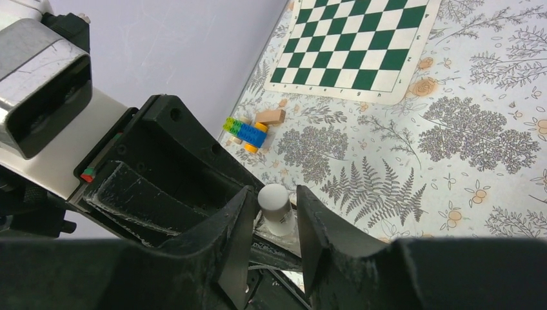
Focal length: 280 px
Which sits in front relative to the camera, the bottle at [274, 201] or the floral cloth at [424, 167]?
bottle
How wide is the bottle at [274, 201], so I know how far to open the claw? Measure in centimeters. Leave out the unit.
1.5
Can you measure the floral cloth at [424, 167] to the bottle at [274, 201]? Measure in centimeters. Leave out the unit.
29.7
